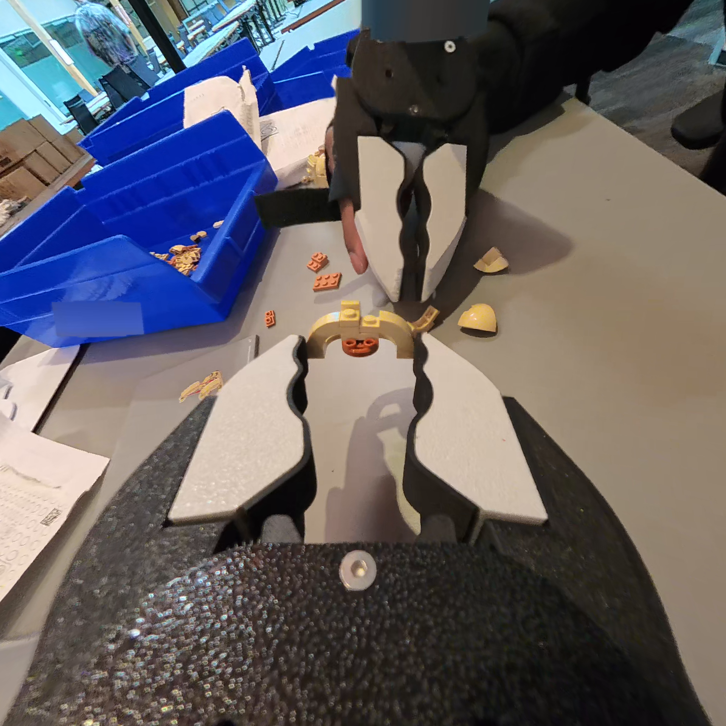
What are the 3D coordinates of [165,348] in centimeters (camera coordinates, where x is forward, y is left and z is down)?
(30.1, 19.5, -1.5)

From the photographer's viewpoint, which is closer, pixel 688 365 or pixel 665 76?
pixel 688 365

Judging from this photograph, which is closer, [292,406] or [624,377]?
[292,406]

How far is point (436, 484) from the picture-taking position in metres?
0.067

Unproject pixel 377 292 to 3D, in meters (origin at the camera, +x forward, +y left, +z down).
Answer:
(0.240, -0.011, -0.056)

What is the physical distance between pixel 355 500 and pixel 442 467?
10.4cm

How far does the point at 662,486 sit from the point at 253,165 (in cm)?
43.2

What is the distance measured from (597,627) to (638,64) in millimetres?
2825

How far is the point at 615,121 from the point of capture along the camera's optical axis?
58.56 inches

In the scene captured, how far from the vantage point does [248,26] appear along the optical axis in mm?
4378

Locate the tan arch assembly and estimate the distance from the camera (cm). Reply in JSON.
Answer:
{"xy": [360, 330], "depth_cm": 12.6}

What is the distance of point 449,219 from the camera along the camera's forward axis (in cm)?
18.0

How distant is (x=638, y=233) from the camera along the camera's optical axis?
0.613 ft

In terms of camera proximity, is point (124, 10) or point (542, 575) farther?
point (124, 10)

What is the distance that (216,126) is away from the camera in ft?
1.059

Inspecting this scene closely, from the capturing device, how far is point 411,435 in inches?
3.11

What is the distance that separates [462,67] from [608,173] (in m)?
0.135

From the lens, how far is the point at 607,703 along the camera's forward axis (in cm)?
3.7
